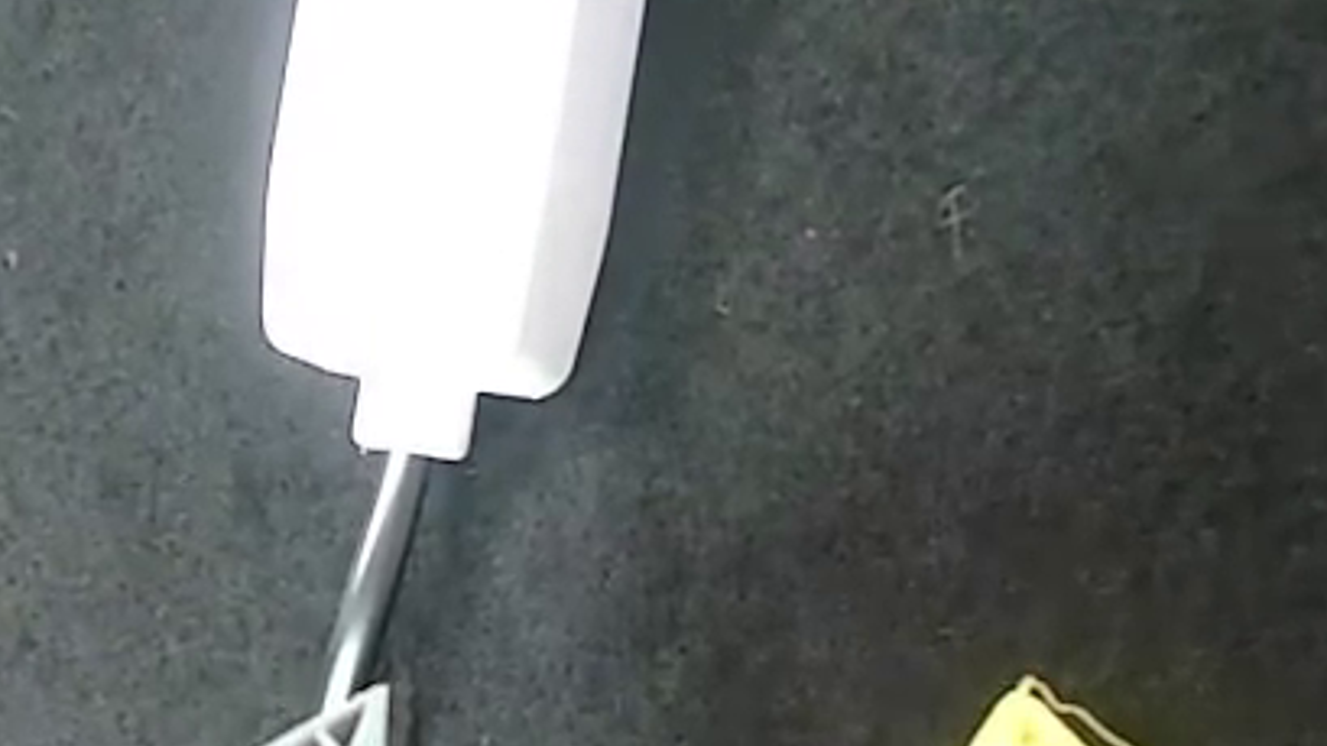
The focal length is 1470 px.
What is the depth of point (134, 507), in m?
0.170
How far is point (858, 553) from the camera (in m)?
0.138
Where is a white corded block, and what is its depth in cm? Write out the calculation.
Location: (452, 115)
Edge pixels: (276, 115), (618, 169)
Apparent size = sqrt((618 - 276)^2 + (169 - 115)^2) = 346 px
Actual size ≈ 3.4 cm
Distance from the camera = focal length * actual size / apparent size = 1470 * 3.4 / 346 = 14.4 cm
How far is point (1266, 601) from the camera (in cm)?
12.5
